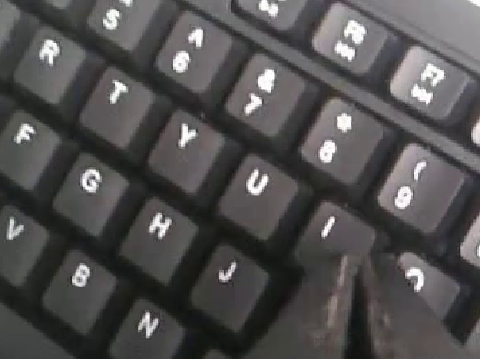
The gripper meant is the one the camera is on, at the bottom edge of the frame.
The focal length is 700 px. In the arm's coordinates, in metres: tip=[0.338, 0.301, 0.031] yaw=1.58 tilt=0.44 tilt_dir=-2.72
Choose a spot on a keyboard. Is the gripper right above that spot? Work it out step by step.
Keyboard: at (168, 93)
Where the gripper would land: (373, 316)
Gap right in the picture ~ -0.048 m
Gap up in the picture ~ 0.045 m
Picture right, in the arm's axes = (cos(yaw), sin(yaw)) = (cos(1.58), sin(1.58)) = (-0.009, 1.000)
Picture up, in the arm's axes = (-sin(yaw), cos(yaw)) = (-1.000, -0.009)
Move = gap right * picture right + gap up * picture up = -0.048 * (-0.009, 1.000) + 0.045 * (-1.000, -0.009) = (-0.045, -0.048) m
New position = tip + move = (0.338, 0.301) + (-0.045, -0.048) = (0.293, 0.253) m
Distance to move = sqrt((-0.045)**2 + (-0.048)**2) = 0.066 m
Lined up (within 0.02 m)? 0.066 >= 0.02, so no
